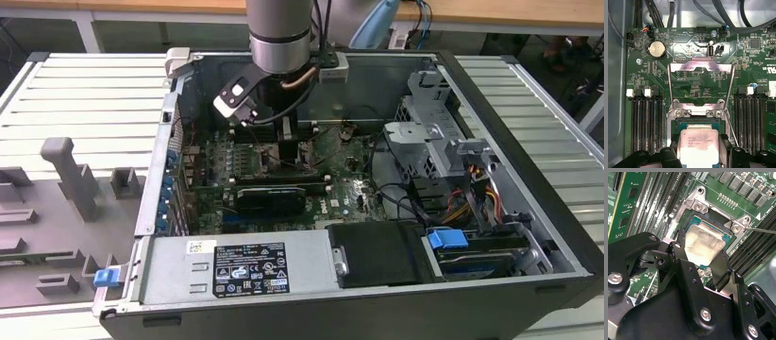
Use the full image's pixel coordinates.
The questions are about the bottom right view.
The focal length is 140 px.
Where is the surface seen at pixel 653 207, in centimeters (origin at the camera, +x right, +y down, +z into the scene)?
(-3.8, -4.9, 13.8)

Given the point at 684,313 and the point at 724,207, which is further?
the point at 724,207

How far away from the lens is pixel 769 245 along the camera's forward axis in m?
0.16

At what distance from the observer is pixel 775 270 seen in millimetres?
166

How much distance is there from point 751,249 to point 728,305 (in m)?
0.10

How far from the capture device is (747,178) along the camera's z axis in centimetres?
12.2

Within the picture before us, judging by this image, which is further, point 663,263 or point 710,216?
point 710,216

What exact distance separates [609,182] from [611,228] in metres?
0.05

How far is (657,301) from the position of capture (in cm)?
6.4

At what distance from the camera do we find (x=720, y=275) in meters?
0.13

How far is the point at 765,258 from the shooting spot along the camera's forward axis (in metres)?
0.17

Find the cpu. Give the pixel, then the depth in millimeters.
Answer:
(702, 243), 145 millimeters

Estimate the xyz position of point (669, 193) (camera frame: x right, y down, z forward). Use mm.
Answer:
(-21, -59, 131)

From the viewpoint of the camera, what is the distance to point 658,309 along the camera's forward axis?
0.199 feet

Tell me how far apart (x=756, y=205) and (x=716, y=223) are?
42mm

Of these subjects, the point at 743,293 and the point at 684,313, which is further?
the point at 743,293

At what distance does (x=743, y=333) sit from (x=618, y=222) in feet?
0.41

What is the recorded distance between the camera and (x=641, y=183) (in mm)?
120
